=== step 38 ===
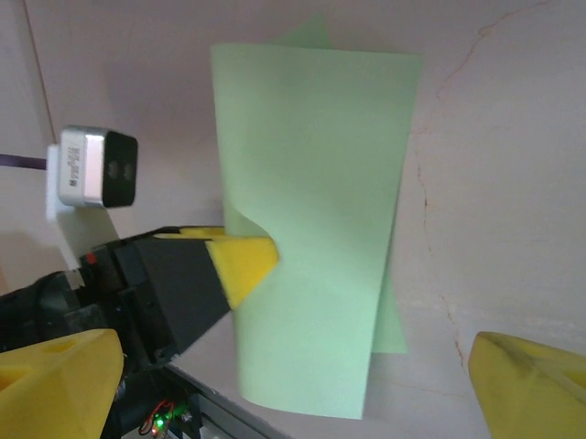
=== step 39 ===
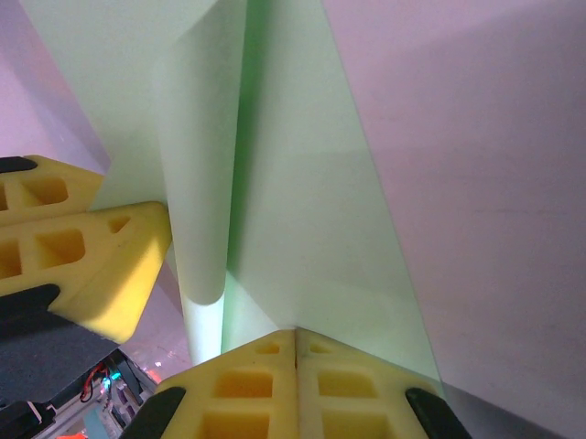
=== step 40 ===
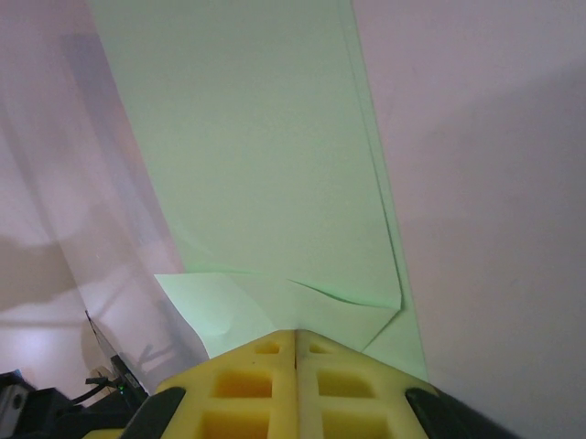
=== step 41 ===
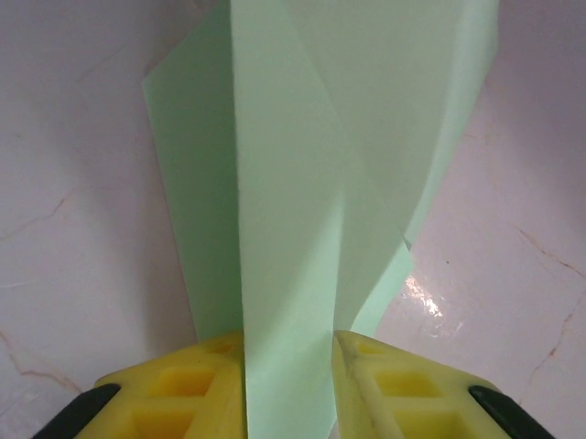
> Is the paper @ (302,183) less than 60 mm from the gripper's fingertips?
yes
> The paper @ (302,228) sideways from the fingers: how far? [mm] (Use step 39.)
right: 1 mm
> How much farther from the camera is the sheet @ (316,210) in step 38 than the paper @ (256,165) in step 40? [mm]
121 mm
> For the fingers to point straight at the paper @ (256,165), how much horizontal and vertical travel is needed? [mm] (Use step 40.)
left: 9 mm, up: 48 mm
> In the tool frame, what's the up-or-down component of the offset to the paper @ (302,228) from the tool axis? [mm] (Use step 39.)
up: 38 mm
